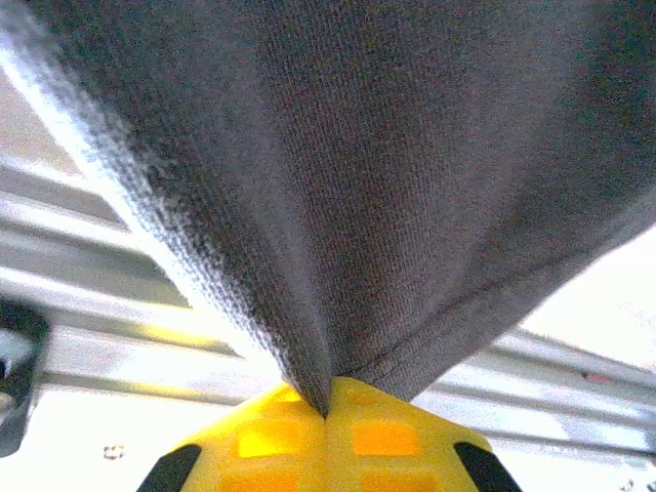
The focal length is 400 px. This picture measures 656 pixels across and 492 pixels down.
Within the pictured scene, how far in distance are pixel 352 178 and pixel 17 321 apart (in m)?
0.10

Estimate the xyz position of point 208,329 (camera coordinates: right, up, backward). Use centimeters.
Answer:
(-3.7, -2.7, -13.1)

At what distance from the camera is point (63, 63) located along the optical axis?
0.06m

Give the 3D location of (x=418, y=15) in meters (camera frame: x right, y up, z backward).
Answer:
(0.020, 0.048, -0.083)

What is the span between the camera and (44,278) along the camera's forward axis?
4.29 inches

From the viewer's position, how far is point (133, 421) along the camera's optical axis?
0.15m

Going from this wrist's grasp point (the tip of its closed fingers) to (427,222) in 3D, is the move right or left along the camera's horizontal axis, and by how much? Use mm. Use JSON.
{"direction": "right", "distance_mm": 27}

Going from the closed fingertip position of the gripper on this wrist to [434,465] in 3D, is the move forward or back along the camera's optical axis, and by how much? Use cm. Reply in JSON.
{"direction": "back", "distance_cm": 3.5}

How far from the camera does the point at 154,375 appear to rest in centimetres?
14.0

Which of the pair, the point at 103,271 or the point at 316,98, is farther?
the point at 103,271

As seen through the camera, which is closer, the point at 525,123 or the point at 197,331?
the point at 525,123

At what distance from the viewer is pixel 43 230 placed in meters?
0.10

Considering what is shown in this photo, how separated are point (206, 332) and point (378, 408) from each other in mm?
76

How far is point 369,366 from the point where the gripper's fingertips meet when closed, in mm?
24

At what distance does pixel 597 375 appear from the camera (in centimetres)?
19.8

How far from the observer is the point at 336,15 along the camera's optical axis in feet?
0.26

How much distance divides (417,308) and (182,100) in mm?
82

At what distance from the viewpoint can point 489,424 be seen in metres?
0.21

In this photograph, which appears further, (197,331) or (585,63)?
(197,331)

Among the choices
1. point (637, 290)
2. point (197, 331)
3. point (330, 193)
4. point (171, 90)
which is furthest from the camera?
point (637, 290)

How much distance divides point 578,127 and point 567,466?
0.835 feet

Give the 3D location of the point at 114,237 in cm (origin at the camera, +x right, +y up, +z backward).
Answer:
(-5.5, 0.3, -10.5)

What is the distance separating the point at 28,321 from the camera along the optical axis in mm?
113

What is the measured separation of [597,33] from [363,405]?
105mm

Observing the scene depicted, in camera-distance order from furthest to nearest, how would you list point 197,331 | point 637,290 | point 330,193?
point 637,290 > point 197,331 > point 330,193

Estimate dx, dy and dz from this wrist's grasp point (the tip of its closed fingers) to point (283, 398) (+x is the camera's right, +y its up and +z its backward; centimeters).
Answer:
(-0.8, 0.6, 1.4)

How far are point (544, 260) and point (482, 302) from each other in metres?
0.03
